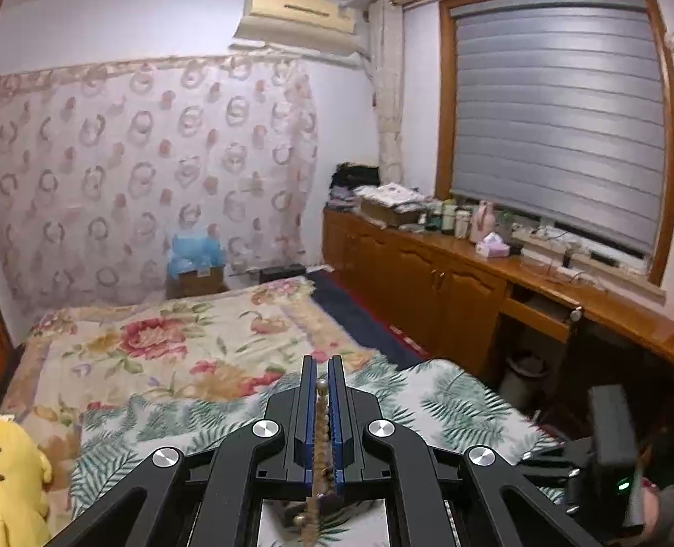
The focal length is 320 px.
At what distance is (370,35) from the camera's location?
6.585ft

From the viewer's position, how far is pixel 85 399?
2.242 feet

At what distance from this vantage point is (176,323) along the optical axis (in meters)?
1.17

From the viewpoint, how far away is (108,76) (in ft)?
4.26

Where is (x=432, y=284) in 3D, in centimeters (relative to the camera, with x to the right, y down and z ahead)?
(50.5, 5.7, 165.1)

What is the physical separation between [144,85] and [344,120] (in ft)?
4.83

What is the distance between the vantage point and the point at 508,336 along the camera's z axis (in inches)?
57.27

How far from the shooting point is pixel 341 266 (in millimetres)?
2370

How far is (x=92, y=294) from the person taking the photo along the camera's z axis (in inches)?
65.09

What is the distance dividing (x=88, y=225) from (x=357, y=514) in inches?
81.43

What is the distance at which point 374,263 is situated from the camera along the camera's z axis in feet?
6.66

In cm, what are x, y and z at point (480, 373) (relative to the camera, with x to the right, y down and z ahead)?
(72.4, 49.5, 145.0)

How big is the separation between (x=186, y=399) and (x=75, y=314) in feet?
2.55

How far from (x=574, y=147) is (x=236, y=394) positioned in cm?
186.7

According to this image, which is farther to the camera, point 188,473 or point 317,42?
point 317,42

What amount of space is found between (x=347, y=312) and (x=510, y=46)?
181.8 centimetres

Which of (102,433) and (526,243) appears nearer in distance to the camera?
(102,433)

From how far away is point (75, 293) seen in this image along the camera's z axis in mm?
1580

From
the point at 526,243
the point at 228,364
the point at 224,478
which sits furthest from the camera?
the point at 526,243

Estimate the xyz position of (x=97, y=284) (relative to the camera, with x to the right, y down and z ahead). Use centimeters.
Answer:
(-154.2, 5.4, 166.2)

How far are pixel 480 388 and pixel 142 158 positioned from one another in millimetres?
2044

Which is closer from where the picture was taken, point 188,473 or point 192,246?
point 188,473

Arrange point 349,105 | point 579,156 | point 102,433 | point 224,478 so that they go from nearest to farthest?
point 224,478 → point 102,433 → point 579,156 → point 349,105
